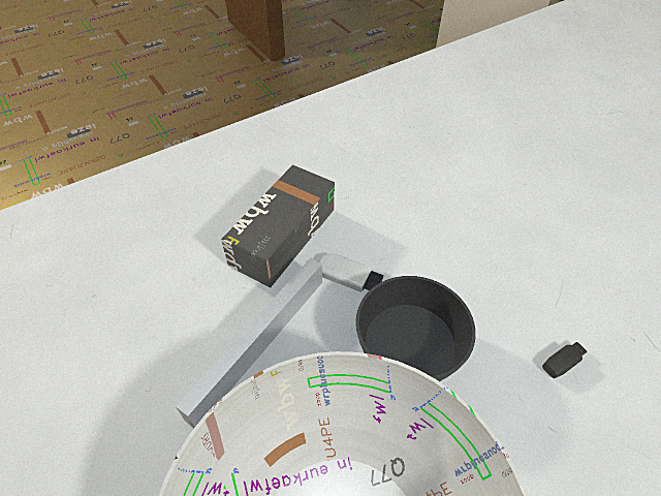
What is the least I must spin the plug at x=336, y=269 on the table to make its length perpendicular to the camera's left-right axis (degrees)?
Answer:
65
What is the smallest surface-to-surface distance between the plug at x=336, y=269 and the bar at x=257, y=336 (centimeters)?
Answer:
0.3
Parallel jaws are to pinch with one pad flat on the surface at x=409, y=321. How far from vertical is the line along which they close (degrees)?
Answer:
0
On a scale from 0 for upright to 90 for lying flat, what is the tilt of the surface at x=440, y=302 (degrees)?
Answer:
14
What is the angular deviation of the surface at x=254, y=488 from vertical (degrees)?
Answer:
41
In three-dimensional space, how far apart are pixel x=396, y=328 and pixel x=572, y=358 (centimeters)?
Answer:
10.5
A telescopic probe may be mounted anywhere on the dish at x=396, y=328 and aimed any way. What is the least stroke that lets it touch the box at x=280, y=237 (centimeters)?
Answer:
6.4
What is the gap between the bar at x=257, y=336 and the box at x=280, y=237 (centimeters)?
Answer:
1.7
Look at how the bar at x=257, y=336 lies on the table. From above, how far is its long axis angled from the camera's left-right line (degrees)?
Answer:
55
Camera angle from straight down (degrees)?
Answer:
39
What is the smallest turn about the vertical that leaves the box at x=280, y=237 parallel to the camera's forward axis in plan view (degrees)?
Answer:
30
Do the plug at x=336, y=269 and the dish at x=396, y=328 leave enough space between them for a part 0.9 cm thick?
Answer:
Yes.
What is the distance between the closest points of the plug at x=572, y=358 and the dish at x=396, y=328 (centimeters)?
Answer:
4.9
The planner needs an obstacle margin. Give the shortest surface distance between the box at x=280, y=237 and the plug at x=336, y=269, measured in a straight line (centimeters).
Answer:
1.8
